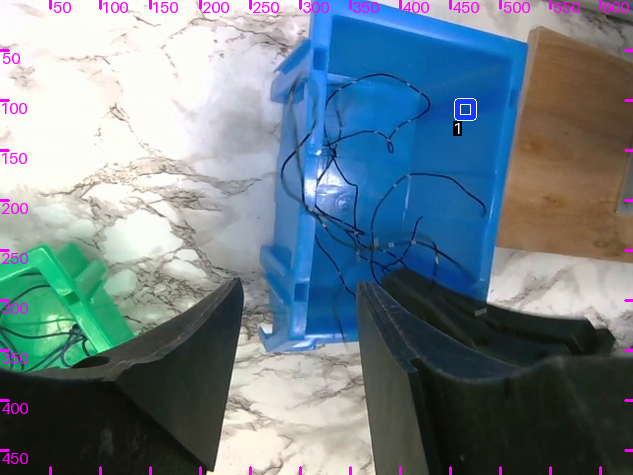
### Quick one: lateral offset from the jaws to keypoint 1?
For keypoint 1: 11.8 cm to the right.

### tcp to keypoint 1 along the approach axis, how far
Around 18.4 cm forward.

